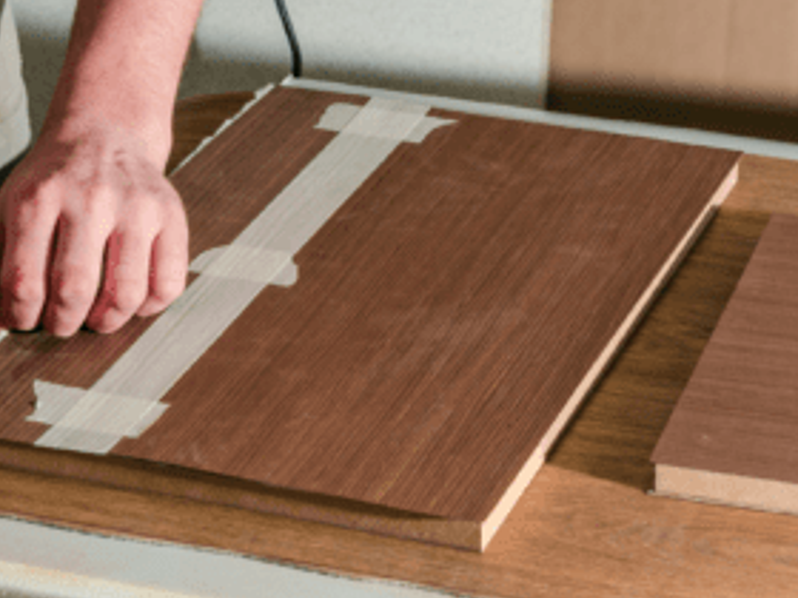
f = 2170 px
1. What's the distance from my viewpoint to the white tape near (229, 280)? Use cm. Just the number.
119.2
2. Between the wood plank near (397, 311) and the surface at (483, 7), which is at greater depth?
surface at (483, 7)
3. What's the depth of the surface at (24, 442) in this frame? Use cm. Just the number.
106.7
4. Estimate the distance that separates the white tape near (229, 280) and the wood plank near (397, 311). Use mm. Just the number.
103
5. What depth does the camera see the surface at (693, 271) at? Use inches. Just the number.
48.5
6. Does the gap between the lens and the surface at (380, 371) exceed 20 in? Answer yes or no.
yes
